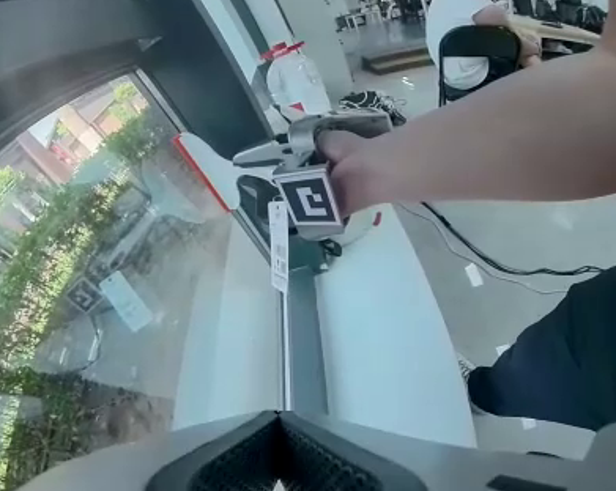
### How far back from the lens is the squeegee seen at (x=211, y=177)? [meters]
It's roughly 0.359 m from the lens.

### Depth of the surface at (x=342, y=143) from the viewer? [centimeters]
I'd say 22.2 cm.

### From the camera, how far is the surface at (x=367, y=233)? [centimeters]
Approximately 74.6 cm.

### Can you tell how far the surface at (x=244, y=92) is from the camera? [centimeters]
I'd say 35.2 cm.

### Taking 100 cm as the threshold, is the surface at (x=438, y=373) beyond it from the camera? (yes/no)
No

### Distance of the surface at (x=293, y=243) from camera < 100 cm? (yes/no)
Yes

